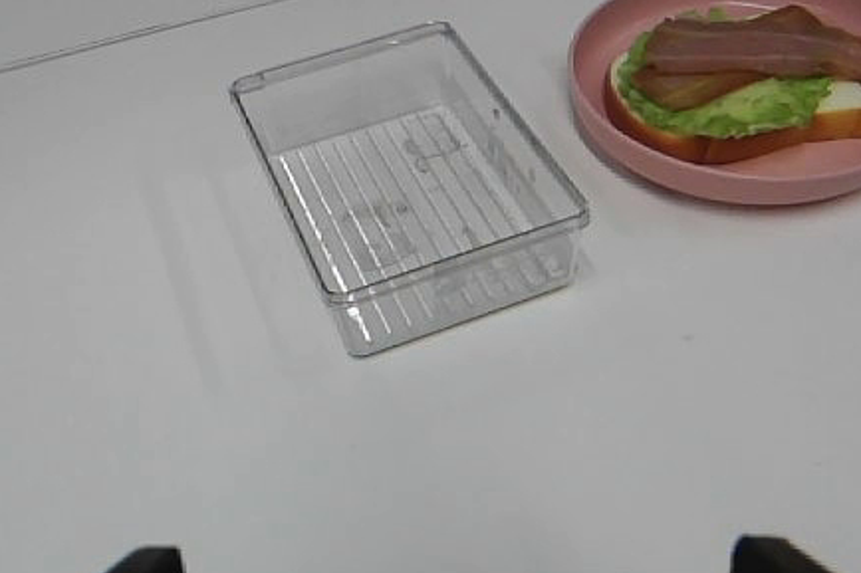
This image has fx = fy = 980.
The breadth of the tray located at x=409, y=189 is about 14 cm.
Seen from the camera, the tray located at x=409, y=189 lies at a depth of 55 cm.
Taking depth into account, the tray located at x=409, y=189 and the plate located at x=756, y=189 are 19 cm apart.
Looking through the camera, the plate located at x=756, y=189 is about 50 cm away.
